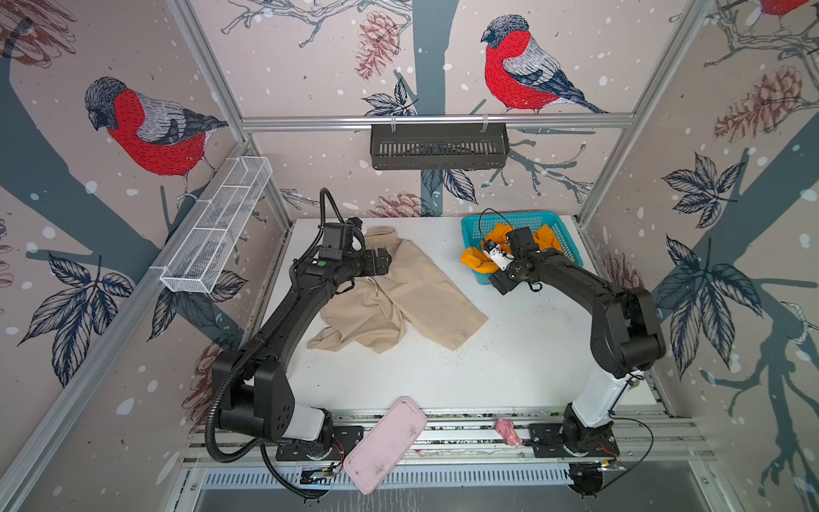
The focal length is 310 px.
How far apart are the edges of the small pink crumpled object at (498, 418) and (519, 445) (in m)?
0.070
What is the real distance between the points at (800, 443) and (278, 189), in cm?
145.5
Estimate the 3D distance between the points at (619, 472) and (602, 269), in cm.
64.8
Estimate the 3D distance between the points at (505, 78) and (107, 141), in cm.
92.2
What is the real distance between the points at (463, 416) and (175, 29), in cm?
117.3
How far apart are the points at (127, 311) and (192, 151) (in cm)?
41.9
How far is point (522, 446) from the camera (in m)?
0.735
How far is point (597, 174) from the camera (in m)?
1.106
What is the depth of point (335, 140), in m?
1.014
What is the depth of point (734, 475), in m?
0.701
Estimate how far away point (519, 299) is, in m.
0.984
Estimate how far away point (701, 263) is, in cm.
72.6
